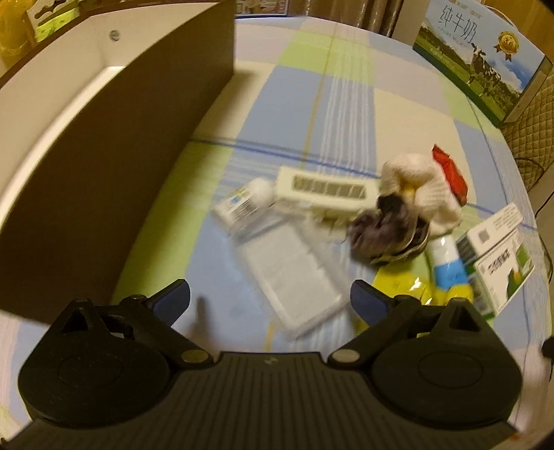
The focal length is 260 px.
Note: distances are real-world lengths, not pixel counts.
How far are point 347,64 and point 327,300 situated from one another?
0.356 meters

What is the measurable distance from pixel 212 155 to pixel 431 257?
21.9 centimetres

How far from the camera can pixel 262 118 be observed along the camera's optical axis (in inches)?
10.36

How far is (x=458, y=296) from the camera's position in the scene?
0.530 feet

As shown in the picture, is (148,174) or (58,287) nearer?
(58,287)

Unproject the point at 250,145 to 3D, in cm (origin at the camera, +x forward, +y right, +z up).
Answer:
(24.3, -2.1, 7.2)

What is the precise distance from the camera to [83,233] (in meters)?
0.120

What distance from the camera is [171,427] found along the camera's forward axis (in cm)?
3.5

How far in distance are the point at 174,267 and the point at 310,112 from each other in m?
0.217

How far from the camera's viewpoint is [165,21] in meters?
0.237

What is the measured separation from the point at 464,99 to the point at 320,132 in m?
0.366

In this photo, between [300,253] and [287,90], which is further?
[287,90]

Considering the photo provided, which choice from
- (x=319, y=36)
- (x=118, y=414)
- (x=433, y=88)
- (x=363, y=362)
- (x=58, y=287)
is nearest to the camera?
(x=118, y=414)

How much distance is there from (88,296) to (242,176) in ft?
0.522

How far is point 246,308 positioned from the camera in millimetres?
171

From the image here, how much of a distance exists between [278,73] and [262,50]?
7.9cm

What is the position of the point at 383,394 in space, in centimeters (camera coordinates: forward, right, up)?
(4.3, 2.5, -3.9)

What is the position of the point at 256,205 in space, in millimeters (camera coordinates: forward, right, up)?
(190, -11, 10)

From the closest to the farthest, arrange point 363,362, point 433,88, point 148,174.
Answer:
point 363,362, point 148,174, point 433,88

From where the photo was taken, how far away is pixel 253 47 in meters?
0.345

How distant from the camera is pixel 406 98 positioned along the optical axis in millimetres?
316

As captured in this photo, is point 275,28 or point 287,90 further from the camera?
point 275,28

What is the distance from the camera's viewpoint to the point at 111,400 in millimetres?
37
